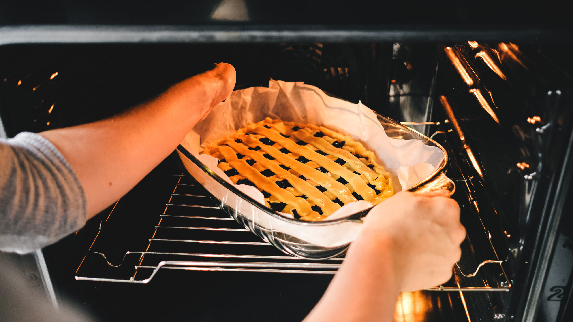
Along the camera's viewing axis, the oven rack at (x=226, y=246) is 54.8 centimeters out.
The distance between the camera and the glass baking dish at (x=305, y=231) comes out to 40.4 centimeters.
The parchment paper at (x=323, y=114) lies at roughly 59.9 centimeters from the camera.
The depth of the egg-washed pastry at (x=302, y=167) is 53.5 centimeters.
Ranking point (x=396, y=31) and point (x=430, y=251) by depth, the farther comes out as point (x=430, y=251).
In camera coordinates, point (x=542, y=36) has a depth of 30.0 centimeters.
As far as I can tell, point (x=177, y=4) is 31.5 centimeters from the camera.
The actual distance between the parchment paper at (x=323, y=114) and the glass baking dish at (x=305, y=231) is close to 22.9 centimeters.
